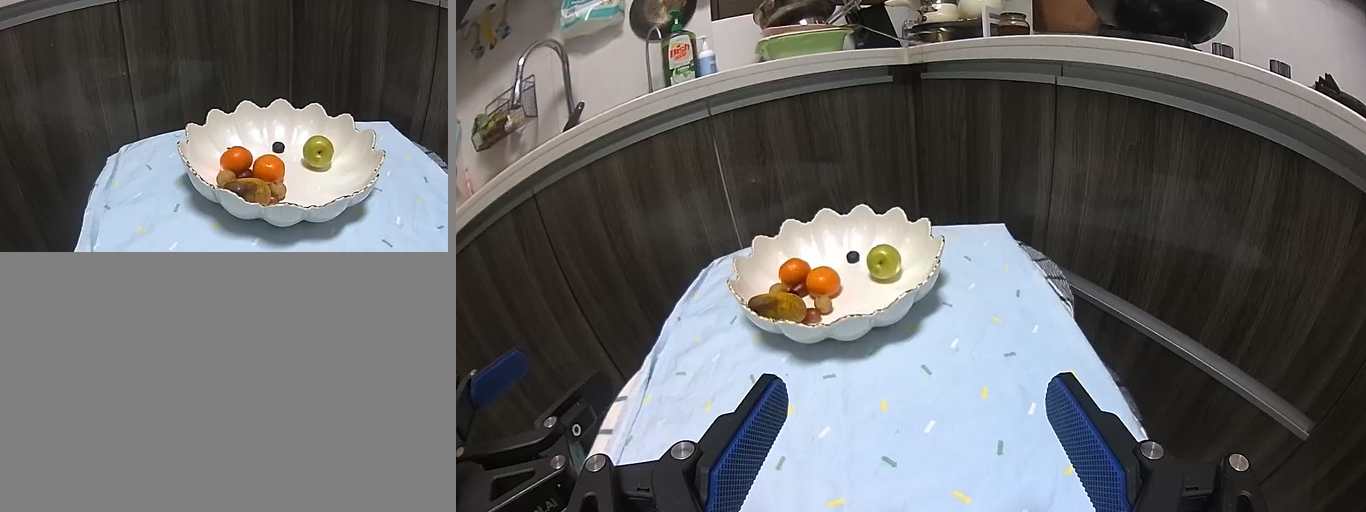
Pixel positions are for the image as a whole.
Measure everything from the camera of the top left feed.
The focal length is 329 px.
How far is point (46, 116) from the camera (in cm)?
53.9
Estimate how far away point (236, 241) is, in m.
0.379
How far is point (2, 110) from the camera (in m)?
0.486
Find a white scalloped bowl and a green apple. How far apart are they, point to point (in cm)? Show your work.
White scalloped bowl: pixel (346, 147), depth ≈ 47.9 cm
Green apple: pixel (318, 152), depth ≈ 45.9 cm
Gap across the image ≈ 5.7 cm
Depth gap = 47.9 − 45.9 = 2.0 cm
Straight-line distance = √(gap across the image² + depth gap²) = √(5.7² + 2.0²) = 6.0 cm
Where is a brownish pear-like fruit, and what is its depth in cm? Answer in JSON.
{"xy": [250, 189], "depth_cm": 35.8}
